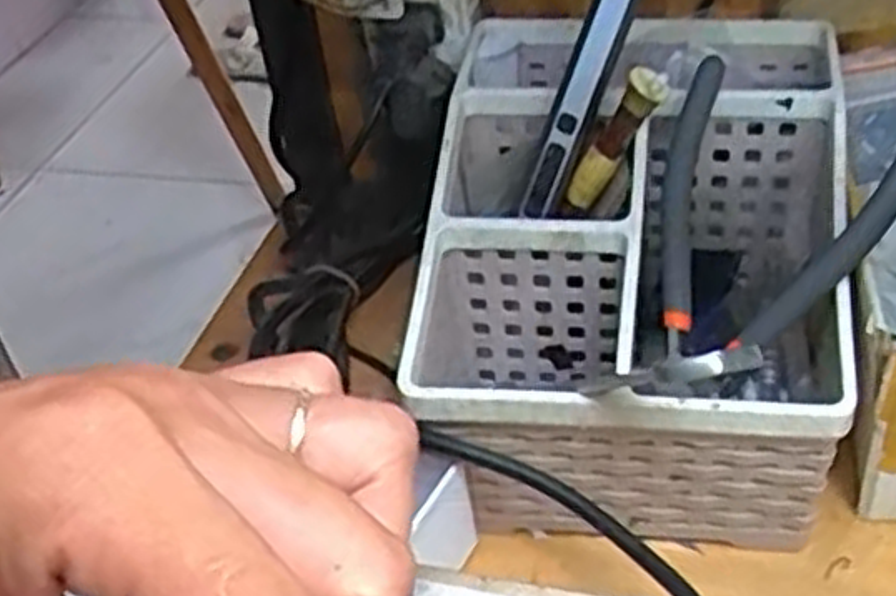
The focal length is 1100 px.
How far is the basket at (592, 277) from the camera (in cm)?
43.8
